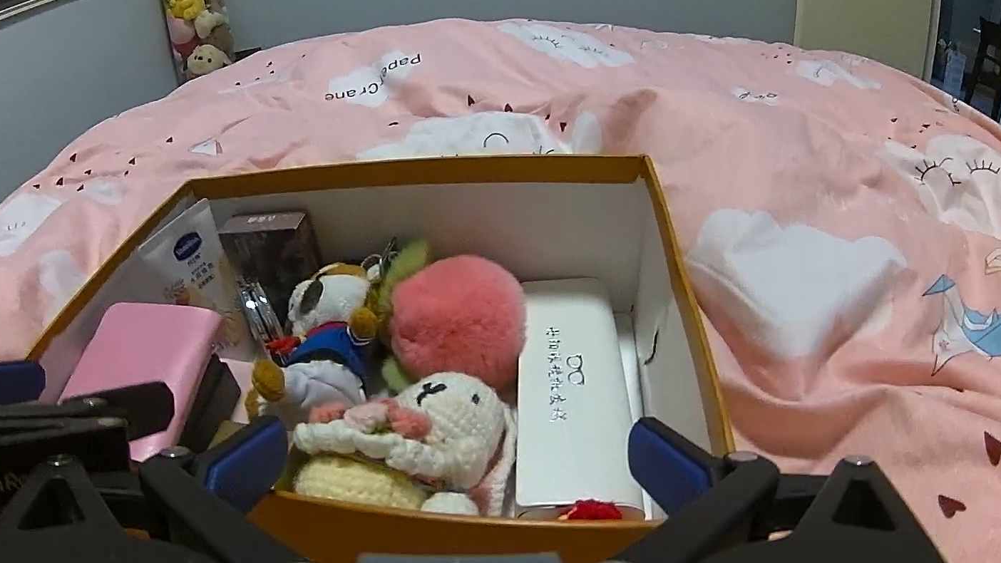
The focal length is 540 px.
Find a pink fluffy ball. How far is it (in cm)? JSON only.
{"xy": [459, 313], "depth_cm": 27.8}
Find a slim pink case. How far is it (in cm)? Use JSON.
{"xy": [142, 342], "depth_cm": 23.0}
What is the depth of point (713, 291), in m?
0.278
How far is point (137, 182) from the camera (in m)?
0.551
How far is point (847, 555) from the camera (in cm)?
4.9
